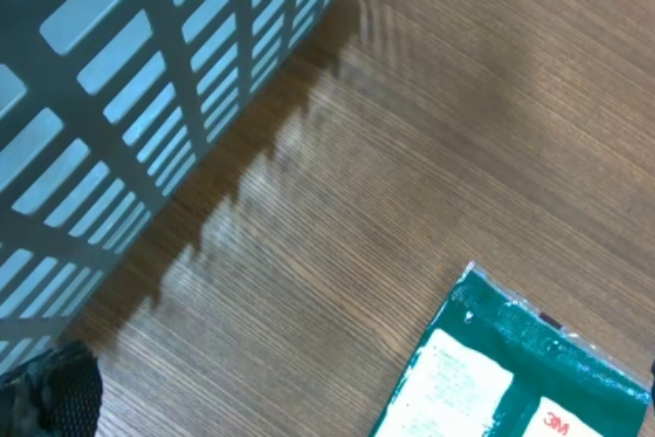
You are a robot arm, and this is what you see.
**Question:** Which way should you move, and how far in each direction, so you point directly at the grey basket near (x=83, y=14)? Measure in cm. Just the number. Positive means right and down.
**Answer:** -7.1, -5.2

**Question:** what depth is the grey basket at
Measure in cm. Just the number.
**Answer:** 12.8

